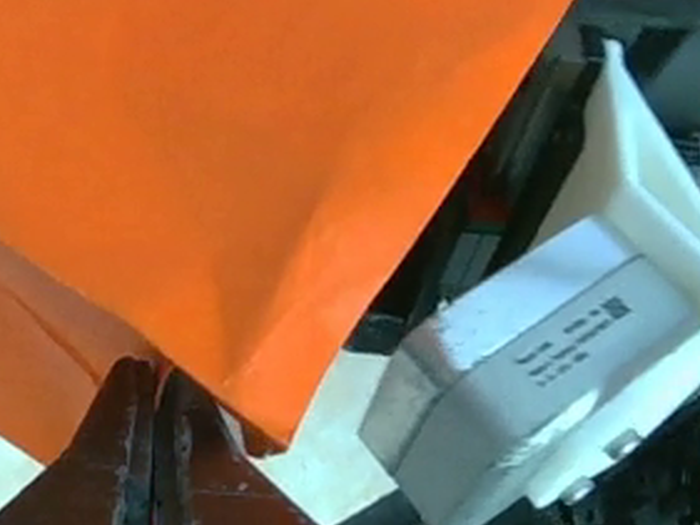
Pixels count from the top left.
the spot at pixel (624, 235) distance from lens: 16.0 cm.
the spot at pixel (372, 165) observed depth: 12.9 cm.
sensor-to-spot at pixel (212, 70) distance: 12.6 cm.
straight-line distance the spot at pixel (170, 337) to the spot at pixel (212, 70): 3.2 cm.
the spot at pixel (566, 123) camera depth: 18.4 cm.
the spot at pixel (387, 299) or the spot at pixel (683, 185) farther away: The spot at pixel (387, 299).
